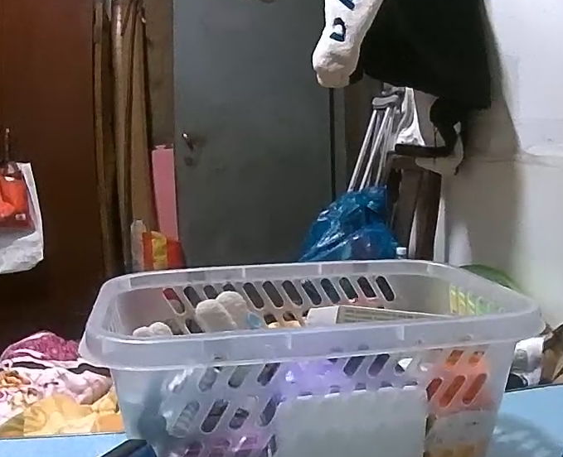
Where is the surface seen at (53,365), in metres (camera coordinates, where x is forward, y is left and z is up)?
(1.272, 0.505, -0.285)

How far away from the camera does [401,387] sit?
14.77 inches

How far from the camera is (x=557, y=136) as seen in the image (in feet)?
4.15

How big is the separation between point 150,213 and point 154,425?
251.9cm

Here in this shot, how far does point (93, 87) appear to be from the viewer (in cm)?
238.4

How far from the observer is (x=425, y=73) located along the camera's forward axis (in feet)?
4.72

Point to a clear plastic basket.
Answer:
[313, 329]

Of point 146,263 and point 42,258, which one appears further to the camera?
point 146,263

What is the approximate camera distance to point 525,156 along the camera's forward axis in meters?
1.39

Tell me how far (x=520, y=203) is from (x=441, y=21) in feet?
1.64

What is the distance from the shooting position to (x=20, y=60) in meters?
2.31

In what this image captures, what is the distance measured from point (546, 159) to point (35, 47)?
197.4cm

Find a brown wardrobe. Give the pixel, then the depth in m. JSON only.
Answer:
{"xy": [10, 72], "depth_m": 2.305}

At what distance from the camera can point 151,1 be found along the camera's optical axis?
2.82 metres

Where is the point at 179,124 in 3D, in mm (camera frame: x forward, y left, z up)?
(2752, 463, 471)

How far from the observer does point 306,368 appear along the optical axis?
13.94 inches

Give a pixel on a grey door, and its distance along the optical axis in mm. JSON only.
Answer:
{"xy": [241, 89], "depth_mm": 2812}

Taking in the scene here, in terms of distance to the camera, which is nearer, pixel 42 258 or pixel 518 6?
pixel 518 6

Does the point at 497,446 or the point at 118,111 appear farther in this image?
the point at 118,111

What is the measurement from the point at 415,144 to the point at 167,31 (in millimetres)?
1586
